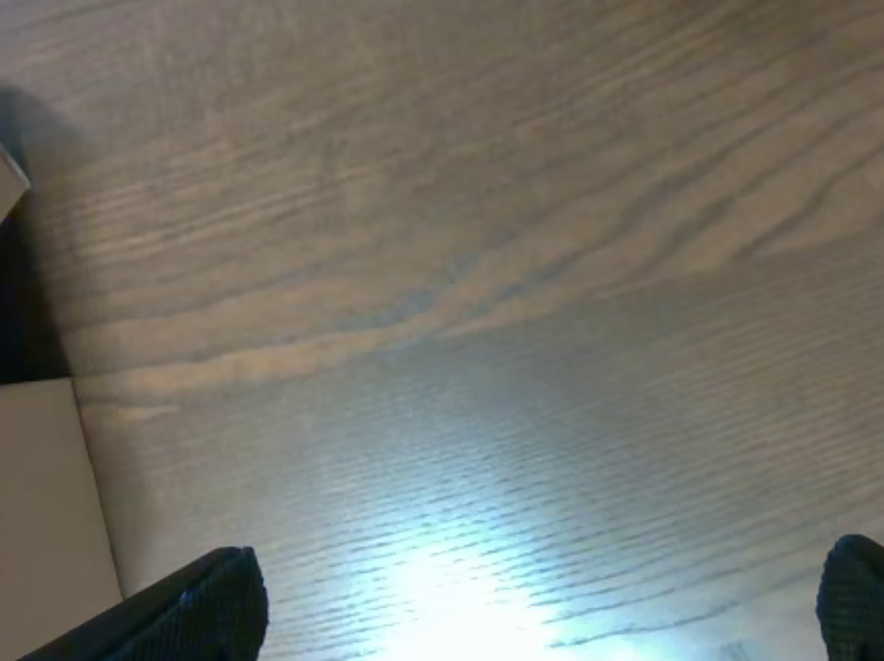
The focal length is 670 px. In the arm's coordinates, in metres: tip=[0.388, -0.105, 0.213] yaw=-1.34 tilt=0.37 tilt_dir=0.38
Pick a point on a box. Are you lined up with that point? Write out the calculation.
Box: at (5, 572)
Spot straight below the gripper: (566, 398)
Offset right in the image ≈ -0.240 m
Offset up in the image ≈ -0.071 m
Image right, in the arm's axes = (cos(yaw), sin(yaw)) = (cos(-1.34), sin(-1.34)) = (0.229, -0.973)
Image up, in the arm's axes = (-sin(yaw), cos(yaw)) = (0.973, 0.229)
Move = offset right · image right + offset up · image up = -0.240 · (0.229, -0.973) + (-0.071) · (0.973, 0.229) = (-0.124, 0.217) m
Goal = tip + move = (0.388, -0.105) + (-0.124, 0.217) = (0.264, 0.112) m
Distance to move = √((-0.124)² + 0.217²) = 0.250 m
Lined up (within 0.02 m)? 0.250 ≥ 0.02, so no
